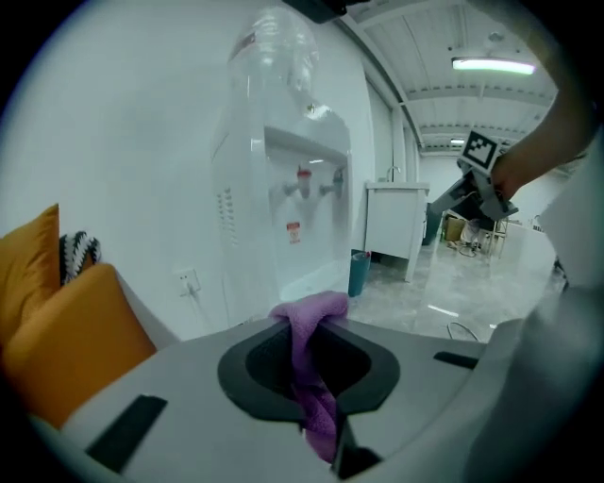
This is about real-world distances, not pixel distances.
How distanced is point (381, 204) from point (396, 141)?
252.8 cm

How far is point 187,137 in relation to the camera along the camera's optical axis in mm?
352

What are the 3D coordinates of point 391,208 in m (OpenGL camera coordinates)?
(0.779, 0.299, -1.097)

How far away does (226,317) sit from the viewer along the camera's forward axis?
58.5 cm

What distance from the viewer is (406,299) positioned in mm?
852

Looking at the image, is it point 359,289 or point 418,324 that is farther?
point 359,289

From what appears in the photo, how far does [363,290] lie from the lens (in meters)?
1.021

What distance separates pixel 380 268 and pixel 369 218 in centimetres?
53.7

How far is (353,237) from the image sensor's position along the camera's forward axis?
3.893ft

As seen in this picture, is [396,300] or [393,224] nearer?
[396,300]

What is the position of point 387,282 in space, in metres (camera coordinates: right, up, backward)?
(0.742, -0.347, -1.094)

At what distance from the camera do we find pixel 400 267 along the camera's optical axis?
4.404 feet

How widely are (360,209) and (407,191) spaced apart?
1.402 feet

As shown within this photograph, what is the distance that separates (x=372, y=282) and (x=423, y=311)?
0.464 meters

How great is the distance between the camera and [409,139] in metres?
2.779

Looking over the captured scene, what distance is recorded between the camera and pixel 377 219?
1205 mm

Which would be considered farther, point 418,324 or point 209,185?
point 418,324
